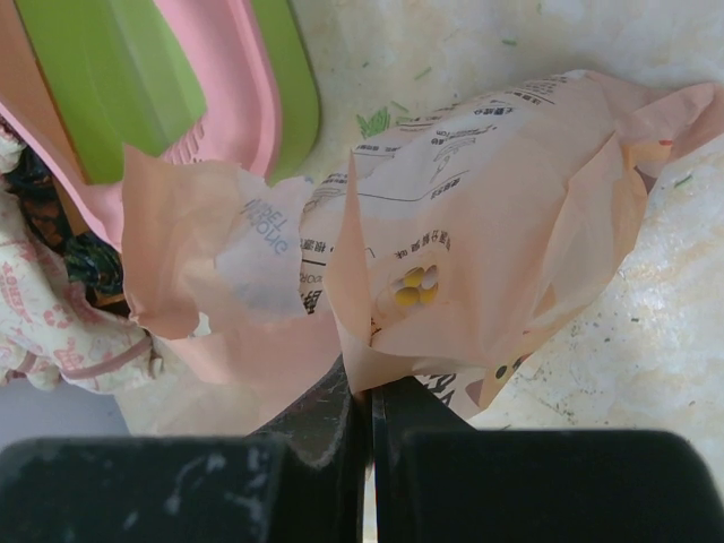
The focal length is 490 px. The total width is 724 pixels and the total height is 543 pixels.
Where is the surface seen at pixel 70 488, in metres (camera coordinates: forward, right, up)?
(0.032, -0.019, -0.014)

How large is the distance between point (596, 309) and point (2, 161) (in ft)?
2.238

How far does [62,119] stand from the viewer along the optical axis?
0.493m

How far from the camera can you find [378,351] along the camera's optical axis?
0.347 feet

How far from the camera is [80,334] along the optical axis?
59.6cm

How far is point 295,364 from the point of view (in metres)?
0.171

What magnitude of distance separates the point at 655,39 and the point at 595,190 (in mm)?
138

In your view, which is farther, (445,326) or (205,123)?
(205,123)

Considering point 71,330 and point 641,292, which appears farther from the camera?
point 71,330

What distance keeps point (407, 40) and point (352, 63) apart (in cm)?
5.1

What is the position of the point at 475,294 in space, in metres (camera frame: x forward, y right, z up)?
(0.142, 0.033, -0.007)

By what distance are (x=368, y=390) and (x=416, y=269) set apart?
50mm

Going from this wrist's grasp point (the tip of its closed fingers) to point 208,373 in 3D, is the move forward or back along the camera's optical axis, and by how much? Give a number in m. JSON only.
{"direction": "forward", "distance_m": 0.028}

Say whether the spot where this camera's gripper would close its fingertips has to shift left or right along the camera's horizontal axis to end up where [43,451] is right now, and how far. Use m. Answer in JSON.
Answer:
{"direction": "left", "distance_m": 0.025}

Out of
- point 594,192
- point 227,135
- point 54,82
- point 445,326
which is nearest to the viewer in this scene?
point 445,326

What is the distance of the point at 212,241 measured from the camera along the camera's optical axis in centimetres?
19.4

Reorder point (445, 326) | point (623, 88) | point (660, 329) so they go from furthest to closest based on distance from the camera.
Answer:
point (660, 329), point (623, 88), point (445, 326)

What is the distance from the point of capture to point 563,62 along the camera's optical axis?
11.36 inches

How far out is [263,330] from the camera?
7.03 inches

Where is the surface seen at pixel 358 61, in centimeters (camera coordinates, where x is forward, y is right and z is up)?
(37.3, -0.3, 16.0)

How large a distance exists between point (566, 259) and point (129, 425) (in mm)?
821

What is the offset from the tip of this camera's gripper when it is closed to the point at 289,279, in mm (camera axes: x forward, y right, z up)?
(34, -31, 18)

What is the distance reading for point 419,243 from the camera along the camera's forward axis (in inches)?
5.77

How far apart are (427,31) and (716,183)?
20.6 centimetres

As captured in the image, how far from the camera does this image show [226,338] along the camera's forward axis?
0.177 metres

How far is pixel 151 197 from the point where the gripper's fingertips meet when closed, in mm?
111

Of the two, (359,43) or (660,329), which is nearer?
(660,329)
